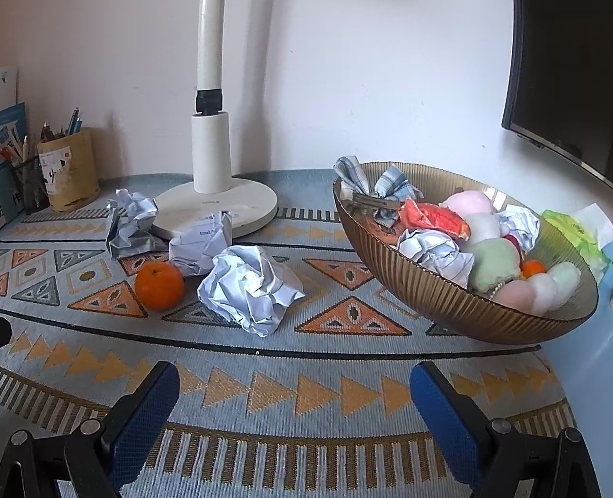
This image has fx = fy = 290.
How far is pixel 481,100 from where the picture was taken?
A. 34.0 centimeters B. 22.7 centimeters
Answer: A
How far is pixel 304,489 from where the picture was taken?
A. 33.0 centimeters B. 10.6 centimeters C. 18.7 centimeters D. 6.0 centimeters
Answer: B
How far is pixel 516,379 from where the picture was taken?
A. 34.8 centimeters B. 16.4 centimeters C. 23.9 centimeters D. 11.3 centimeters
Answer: B
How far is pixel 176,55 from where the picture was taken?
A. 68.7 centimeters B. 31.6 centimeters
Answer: B
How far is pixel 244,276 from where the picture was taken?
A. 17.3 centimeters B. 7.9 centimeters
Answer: A
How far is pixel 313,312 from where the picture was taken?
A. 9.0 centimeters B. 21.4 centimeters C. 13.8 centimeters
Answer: B
